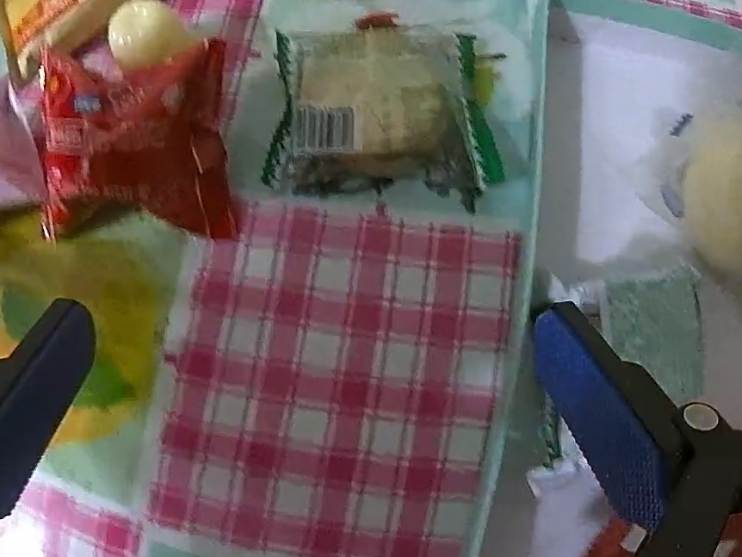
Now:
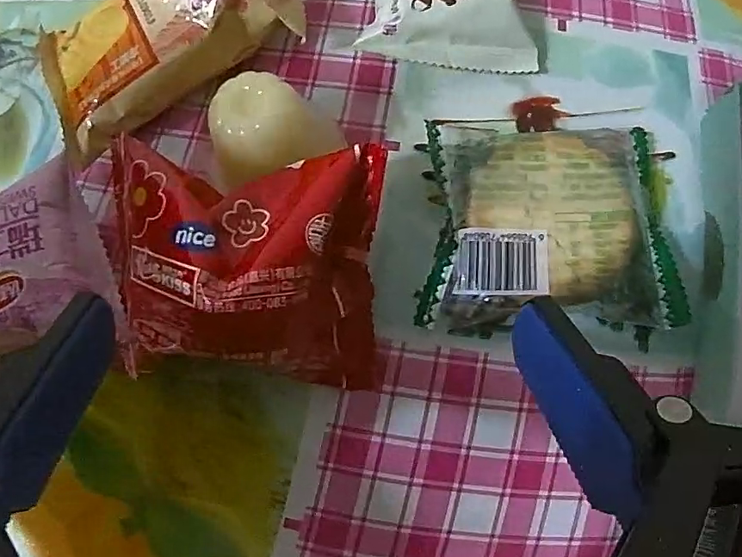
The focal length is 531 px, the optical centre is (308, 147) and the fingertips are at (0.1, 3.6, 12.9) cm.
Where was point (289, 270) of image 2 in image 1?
[150, 123]
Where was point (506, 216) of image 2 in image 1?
[330, 93]
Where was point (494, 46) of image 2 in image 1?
out of view
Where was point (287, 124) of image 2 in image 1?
[161, 32]
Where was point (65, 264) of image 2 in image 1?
[3, 147]
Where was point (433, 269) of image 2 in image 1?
[275, 139]
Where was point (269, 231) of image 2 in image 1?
[139, 98]
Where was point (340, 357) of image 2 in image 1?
[201, 205]
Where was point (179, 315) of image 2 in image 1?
[75, 162]
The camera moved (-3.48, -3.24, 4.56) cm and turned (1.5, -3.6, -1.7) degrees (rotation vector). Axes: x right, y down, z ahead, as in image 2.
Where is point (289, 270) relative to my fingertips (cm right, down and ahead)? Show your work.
In image 1: (150, 123)
Lens distortion: small
Without the rotation = (150, 123) rotated by (-1.5, 3.6, 1.7) degrees = (186, 133)
Parallax in y = 133 - 270 = -137 px
Pixels from centre = 133 - 147 = -14 px
Depth = (focal length * move down - pixels from centre * move ahead) / parallax = (531 * (-3.24) - (-14) * 4.56) / (-137) = (-1720.44 - (-63.84)) / (-137) = -1656.6 / (-137) = 12.1 cm
Right of the camera = (x - centre x) * depth / focal length = (289 - 308) * 12.1 / 531 = -0.4 cm
Down from the camera = (y - centre y) * depth / focal length = (270 - 147) * 12.1 / 531 = 2.8 cm
From the fingertips = (right, down, depth) - fingertips = (-0.4, 2.8, 12.1) - (0.1, 3.6, 12.9) = (-0.5, -0.8, -0.8) cm
Between the fingers? yes
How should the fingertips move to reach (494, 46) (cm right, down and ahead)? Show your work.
In image 1: out of view, so can't triangulate
Depth by eye ≈ 17.2 cm
Right of the camera ≈ 6.4 cm
Down from the camera ≈ -3.5 cm
From the fingertips = (right, down, depth) - fingertips = (6.4, -3.5, 17.2) - (0.1, 3.6, 12.9) = (6.3, -7.1, 4.3) cm
Between the fingers? no
